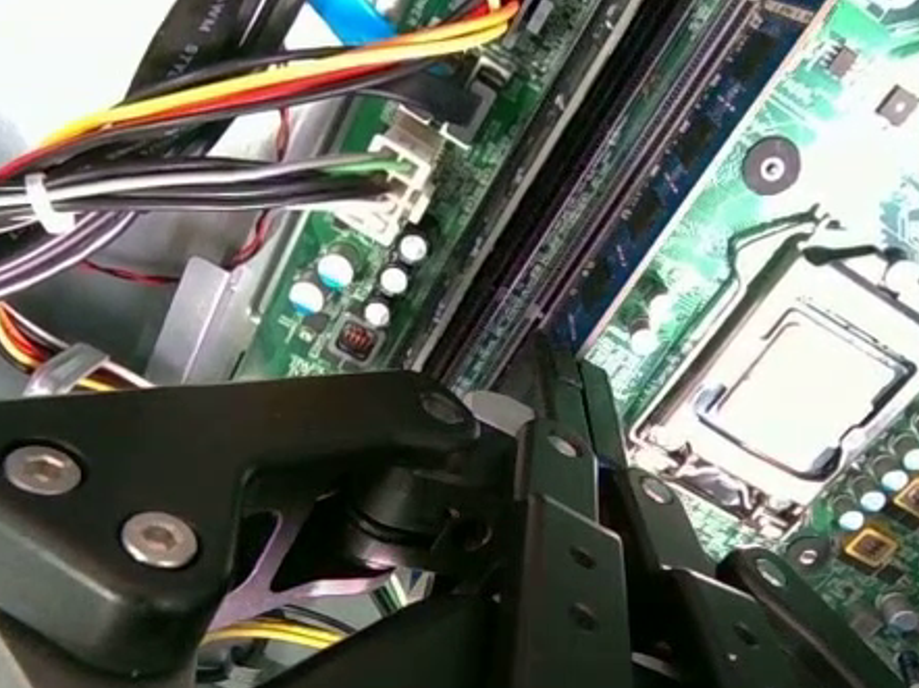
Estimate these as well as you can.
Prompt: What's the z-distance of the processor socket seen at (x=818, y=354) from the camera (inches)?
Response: ~7.4 inches

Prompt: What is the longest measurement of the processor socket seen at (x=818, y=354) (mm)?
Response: ~71 millimetres

